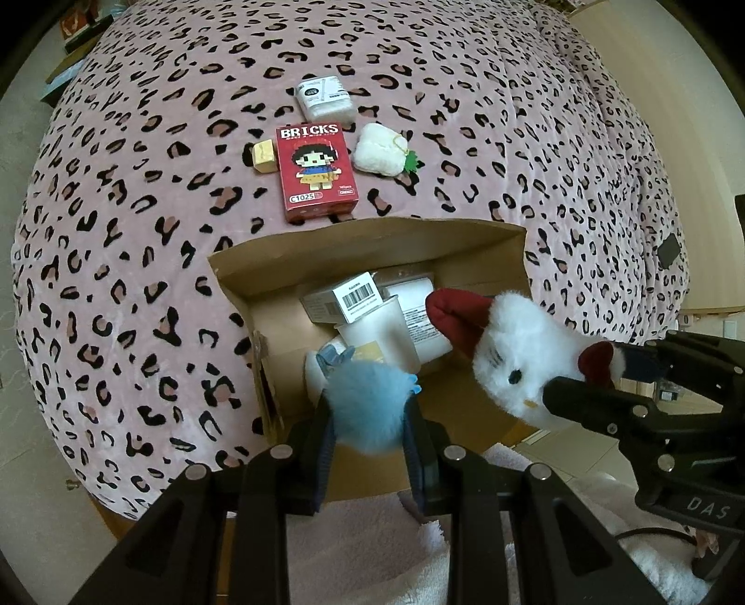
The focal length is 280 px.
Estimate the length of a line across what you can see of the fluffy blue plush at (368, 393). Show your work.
Actual size ≈ 3.7 cm
Edges: (351, 447), (379, 361)
Size in the image = √((379 − 351)² + (447 − 361)²) = 90 px
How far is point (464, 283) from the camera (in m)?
0.28
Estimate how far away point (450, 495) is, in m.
0.06
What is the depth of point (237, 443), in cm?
28.7
